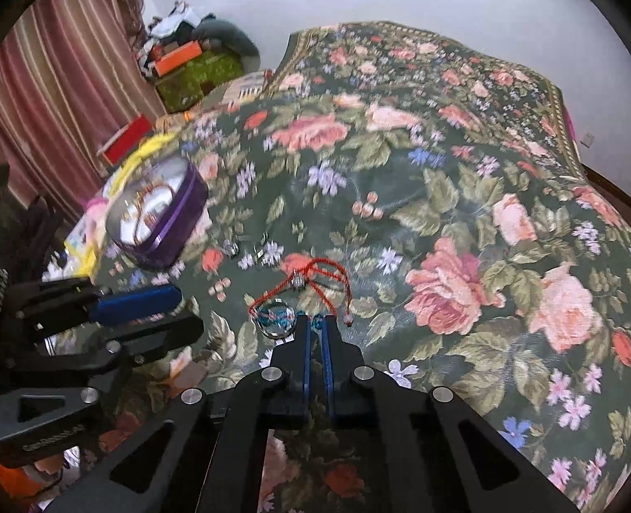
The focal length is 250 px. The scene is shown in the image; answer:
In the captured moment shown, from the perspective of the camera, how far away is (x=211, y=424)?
0.207 ft

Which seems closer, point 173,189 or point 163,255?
point 163,255

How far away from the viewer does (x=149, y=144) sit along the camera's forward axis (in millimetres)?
394

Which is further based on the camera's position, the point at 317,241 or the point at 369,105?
the point at 369,105

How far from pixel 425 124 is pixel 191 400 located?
0.790 ft

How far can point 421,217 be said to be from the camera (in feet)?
0.46

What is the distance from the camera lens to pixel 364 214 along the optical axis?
0.493 feet

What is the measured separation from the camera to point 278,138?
0.20 metres

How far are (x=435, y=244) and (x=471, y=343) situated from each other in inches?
2.41

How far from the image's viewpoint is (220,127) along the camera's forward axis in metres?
0.26

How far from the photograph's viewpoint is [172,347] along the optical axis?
10.0cm

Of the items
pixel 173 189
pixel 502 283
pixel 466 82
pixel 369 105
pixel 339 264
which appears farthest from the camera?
pixel 466 82

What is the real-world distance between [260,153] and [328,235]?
0.318 ft

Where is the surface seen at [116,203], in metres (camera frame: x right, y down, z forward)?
(-0.193, -0.053, 0.186)

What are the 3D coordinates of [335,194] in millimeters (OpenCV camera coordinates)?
(13, -40, 159)

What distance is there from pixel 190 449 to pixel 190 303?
11.6cm

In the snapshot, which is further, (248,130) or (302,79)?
(302,79)

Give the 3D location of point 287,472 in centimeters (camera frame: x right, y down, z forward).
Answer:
(-1.3, 10.3, 8.8)

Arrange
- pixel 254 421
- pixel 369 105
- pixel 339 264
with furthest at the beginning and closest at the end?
pixel 369 105, pixel 339 264, pixel 254 421

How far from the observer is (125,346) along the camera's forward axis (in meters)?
0.08

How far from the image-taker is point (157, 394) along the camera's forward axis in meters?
0.12

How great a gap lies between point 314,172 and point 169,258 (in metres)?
0.12

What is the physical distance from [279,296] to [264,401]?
3.14 inches
